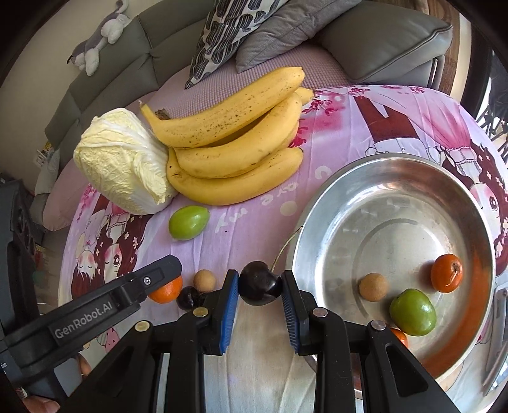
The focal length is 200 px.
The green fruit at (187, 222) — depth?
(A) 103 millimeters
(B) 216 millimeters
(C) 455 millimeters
(B)
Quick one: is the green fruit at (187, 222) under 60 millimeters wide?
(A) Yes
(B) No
(A)
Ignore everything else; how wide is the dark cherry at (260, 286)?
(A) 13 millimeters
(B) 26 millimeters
(B)
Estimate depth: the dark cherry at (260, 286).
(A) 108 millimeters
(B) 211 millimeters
(A)
